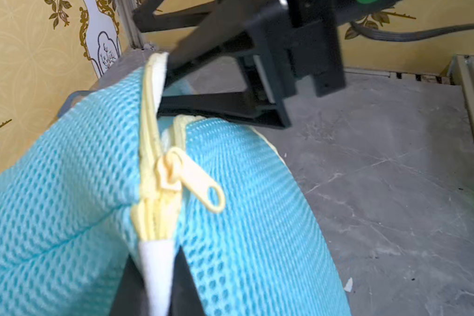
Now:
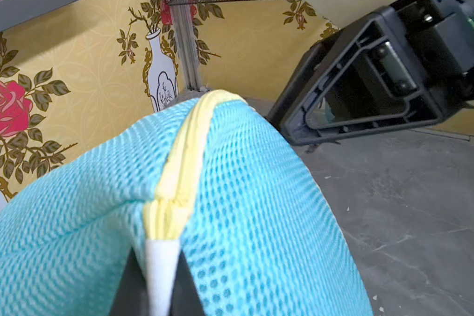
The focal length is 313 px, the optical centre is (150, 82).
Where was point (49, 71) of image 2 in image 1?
out of view
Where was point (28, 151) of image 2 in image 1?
out of view
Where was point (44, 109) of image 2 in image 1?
out of view
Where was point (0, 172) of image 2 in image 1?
out of view
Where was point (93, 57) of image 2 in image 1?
[18, 22]
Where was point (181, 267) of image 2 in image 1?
on the gripper
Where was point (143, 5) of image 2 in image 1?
out of view
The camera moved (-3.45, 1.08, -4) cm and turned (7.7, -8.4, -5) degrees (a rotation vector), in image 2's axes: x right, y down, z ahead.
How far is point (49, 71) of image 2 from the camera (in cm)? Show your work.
Same point in image 1: out of view, so can't triangulate
Depth by eye: about 64.3 cm
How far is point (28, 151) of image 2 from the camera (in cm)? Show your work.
Same point in image 1: out of view, so can't triangulate
Depth by eye: about 62.3 cm
